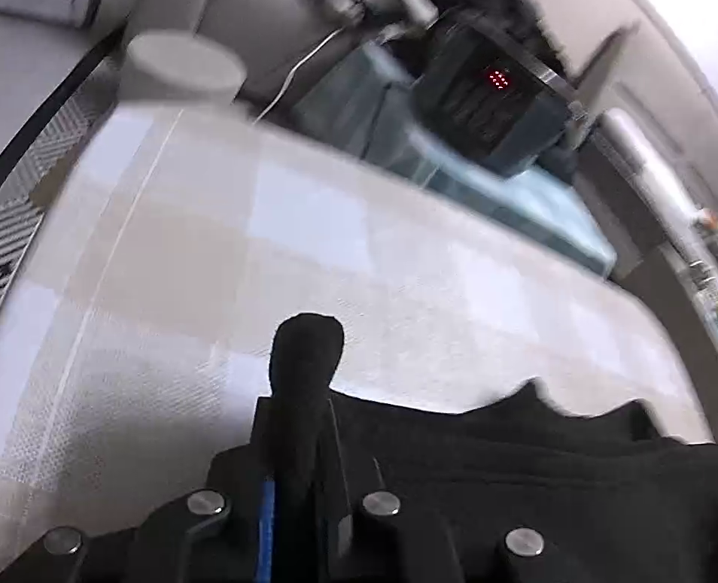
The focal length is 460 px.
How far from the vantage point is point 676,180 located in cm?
207.5

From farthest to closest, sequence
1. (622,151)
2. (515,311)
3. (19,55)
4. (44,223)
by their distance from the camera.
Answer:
(622,151) → (19,55) → (515,311) → (44,223)

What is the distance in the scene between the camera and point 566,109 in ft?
2.452

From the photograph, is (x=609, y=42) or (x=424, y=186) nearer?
(x=424, y=186)

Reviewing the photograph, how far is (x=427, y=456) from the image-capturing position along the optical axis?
19.0cm

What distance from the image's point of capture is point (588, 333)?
39.3 cm

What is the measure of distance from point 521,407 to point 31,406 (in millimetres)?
233

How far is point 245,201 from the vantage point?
25.0 centimetres

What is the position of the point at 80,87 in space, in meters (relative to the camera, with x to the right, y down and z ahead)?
(-0.747, -0.573, 1.013)

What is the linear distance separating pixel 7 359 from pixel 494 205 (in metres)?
0.758

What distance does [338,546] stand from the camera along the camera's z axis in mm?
71

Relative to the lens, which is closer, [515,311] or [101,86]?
[515,311]

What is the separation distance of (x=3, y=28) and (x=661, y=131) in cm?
337.3

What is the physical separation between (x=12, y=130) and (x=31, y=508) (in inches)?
42.66

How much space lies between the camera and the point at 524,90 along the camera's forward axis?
695 mm

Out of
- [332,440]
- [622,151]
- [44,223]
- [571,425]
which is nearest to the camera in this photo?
[332,440]

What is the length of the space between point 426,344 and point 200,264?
0.418 feet

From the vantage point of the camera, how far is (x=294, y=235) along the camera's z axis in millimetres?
253

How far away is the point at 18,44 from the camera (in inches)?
39.07

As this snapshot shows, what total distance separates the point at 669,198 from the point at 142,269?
2.378 m

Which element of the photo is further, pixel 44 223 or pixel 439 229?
pixel 439 229

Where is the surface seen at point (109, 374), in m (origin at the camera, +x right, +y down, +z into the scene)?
(-0.089, 0.030, 0.148)

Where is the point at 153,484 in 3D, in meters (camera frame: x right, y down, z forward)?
(-0.066, 0.064, 0.132)
